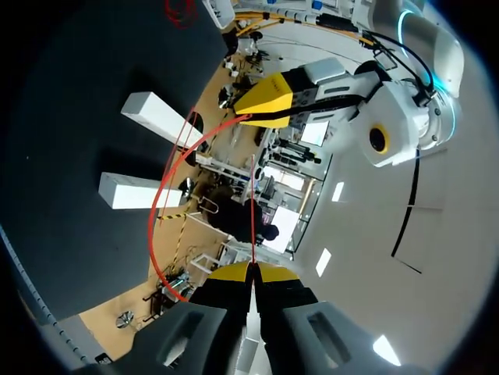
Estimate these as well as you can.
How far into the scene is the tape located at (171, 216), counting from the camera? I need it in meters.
Approx. 1.912 m
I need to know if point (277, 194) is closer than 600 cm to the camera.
Yes
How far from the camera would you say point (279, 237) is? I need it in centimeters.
Approx. 223.6 cm
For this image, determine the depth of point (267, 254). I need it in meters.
Approx. 4.819 m
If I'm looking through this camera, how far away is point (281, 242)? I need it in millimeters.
Approx. 2215 mm
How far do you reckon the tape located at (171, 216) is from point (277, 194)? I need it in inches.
Approx. 93.7 in
